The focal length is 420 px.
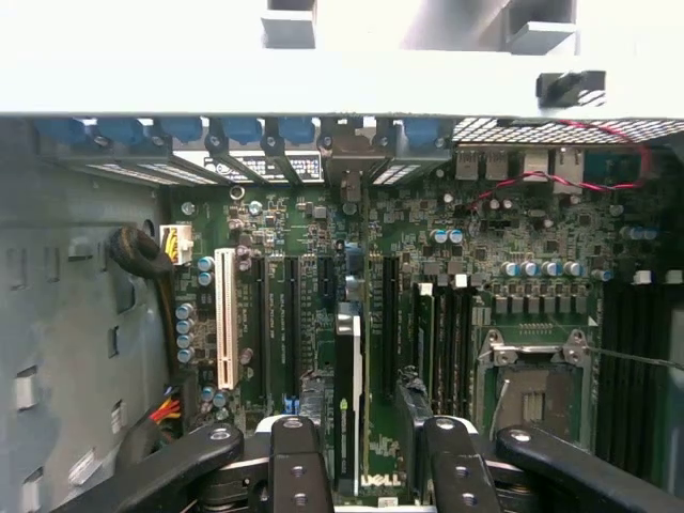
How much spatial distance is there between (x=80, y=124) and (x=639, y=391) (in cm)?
34.3

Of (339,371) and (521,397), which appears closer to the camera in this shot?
(339,371)

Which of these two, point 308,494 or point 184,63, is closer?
point 308,494

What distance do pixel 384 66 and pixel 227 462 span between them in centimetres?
10.4

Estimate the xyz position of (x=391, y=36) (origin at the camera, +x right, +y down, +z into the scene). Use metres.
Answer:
(0.033, -0.146, 0.271)

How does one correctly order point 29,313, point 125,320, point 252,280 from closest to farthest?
1. point 29,313
2. point 125,320
3. point 252,280

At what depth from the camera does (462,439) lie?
0.10 m

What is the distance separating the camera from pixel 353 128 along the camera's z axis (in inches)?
5.96

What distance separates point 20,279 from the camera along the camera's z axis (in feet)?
0.48

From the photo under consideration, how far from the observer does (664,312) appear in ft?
0.89

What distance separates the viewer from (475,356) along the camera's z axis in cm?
27.2

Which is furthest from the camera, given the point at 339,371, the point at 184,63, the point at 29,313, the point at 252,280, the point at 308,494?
the point at 252,280

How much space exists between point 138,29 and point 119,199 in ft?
0.43

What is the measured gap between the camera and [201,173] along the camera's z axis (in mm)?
203

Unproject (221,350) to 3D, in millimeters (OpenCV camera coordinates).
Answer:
(-72, 54, 255)

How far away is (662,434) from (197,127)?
0.34 meters

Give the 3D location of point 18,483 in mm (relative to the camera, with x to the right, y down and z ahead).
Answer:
(-111, 77, 144)

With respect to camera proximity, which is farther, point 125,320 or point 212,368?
point 212,368

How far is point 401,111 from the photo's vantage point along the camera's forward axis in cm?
11.2

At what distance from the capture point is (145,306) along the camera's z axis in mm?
241

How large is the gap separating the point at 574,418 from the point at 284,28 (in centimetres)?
30.6

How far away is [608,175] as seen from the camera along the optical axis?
263 mm

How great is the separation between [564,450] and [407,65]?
0.335 ft
